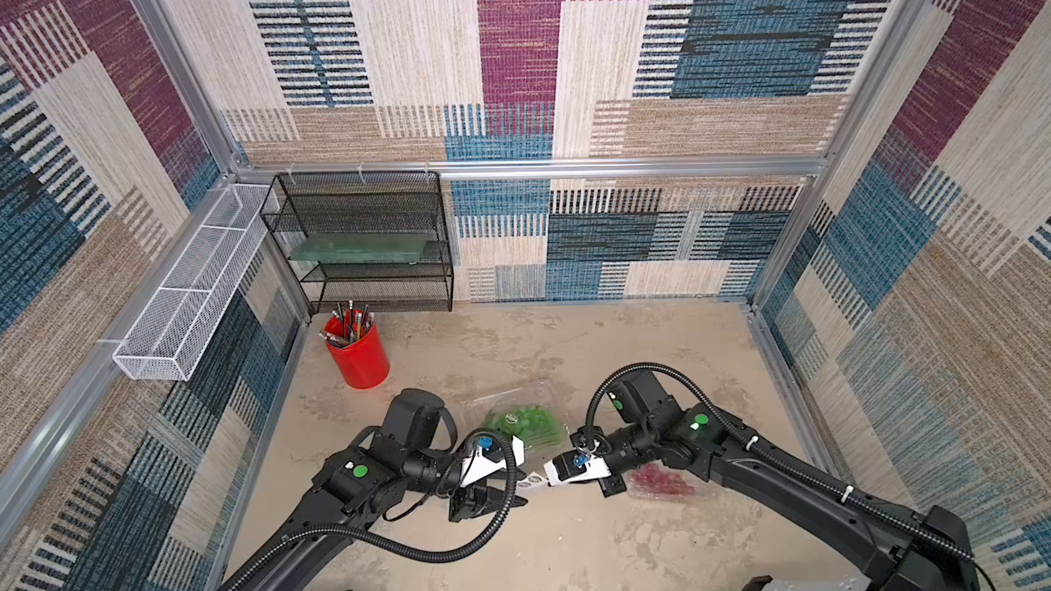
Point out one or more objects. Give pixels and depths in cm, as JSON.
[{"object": "pens in cup", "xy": [349, 326], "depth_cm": 101.3}, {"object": "green tray on shelf", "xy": [326, 248], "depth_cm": 100.0}, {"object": "red pen cup", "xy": [354, 342], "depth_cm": 97.2}, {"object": "black wire mesh shelf", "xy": [347, 237], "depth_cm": 109.2}]
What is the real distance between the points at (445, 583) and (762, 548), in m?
0.566
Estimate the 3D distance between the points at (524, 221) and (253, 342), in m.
0.658
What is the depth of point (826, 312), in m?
1.011
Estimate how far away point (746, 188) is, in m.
1.031
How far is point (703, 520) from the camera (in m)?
0.881
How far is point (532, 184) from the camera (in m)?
1.016
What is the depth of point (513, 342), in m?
1.158
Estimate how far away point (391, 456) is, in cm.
56.5
